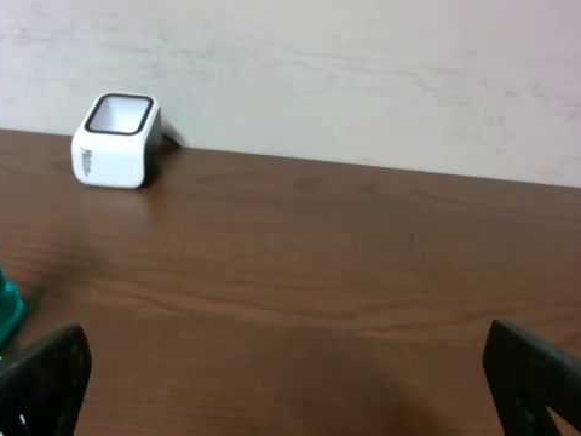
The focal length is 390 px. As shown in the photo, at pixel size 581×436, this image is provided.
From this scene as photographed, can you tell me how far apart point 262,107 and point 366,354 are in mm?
389

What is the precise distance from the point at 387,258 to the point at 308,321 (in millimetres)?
125

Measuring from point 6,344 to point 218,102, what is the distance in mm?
403

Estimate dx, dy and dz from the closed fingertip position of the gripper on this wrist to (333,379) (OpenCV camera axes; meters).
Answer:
(0.033, 0.079, 0.181)

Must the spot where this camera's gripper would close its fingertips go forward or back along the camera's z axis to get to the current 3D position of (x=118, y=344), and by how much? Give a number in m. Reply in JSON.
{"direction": "forward", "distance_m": 0.189}

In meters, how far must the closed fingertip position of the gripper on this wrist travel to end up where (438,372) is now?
0.236

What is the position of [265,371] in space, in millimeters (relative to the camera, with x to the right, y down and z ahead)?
(-18, 108, 276)

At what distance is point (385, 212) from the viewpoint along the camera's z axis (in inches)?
19.01

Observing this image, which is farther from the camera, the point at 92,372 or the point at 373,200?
the point at 373,200

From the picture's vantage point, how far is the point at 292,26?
51.1 cm

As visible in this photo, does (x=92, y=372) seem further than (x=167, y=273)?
No

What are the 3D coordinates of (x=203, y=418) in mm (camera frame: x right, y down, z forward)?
(-54, 125, 243)

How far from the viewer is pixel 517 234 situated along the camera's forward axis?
46.5 cm

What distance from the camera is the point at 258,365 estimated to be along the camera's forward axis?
280mm

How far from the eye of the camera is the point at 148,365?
0.890ft

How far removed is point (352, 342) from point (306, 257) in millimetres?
108

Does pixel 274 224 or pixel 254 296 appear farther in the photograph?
pixel 274 224

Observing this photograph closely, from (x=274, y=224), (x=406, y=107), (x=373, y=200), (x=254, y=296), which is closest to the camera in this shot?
(x=254, y=296)

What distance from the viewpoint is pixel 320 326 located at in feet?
1.038

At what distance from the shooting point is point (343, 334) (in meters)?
0.311

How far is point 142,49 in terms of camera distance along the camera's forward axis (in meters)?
0.535

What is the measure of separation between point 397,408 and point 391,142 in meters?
0.407

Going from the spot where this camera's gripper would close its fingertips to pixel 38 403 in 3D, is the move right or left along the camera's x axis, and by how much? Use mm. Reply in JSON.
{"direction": "left", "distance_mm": 46}

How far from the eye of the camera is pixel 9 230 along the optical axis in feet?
1.268

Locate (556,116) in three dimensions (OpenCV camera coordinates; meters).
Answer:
(0.368, -0.140, 0.550)

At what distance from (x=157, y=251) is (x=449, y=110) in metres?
0.433

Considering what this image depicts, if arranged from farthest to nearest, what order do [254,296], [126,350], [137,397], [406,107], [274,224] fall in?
[406,107], [274,224], [254,296], [126,350], [137,397]
